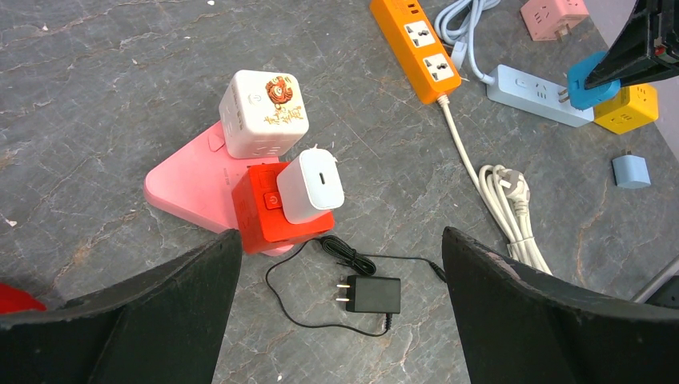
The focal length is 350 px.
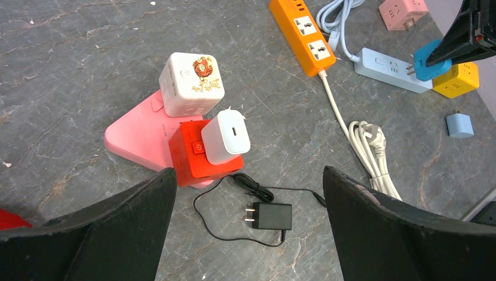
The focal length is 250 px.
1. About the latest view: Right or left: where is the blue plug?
right
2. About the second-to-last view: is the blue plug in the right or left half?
right
